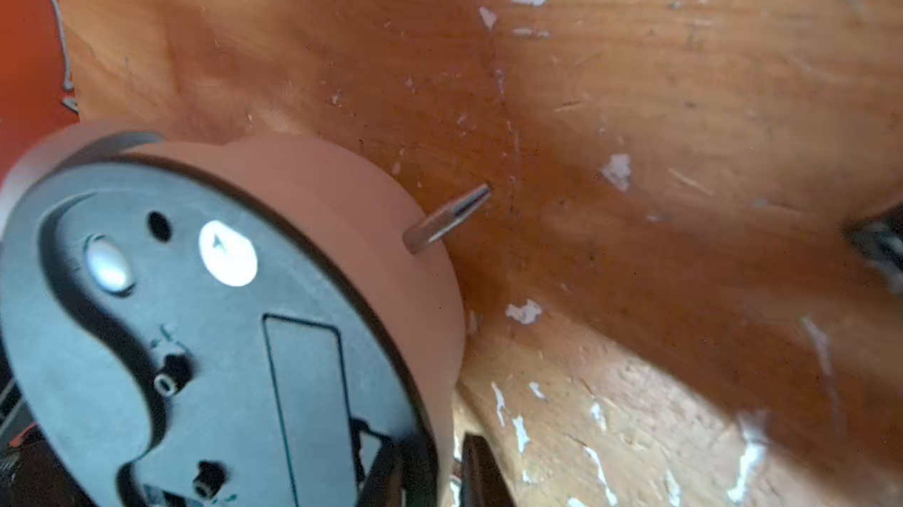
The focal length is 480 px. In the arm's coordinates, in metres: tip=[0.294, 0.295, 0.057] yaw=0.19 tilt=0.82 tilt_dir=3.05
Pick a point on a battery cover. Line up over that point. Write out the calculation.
Battery cover: pixel (307, 420)
Going straight down, the gripper lands at: (437, 465)
Offset right in the picture ~ -0.024 m
Offset up in the picture ~ 0.004 m
Picture right, in the arm's axes = (cos(yaw), sin(yaw)) = (cos(0.19), sin(0.19)) = (0.982, 0.189)
Picture up, in the arm's axes = (-sin(yaw), cos(yaw)) = (-0.189, 0.982)
Move = offset right * picture right + offset up * picture up = -0.024 * (0.982, 0.189) + 0.004 * (-0.189, 0.982) = (-0.024, -0.001) m
Goal = tip + move = (0.294, 0.295) + (-0.024, -0.001) = (0.270, 0.294) m
Distance to move = sqrt((-0.024)**2 + (-0.001)**2) = 0.024 m
Lined up to begin with (within 0.02 m)? 0.024 >= 0.02, so no
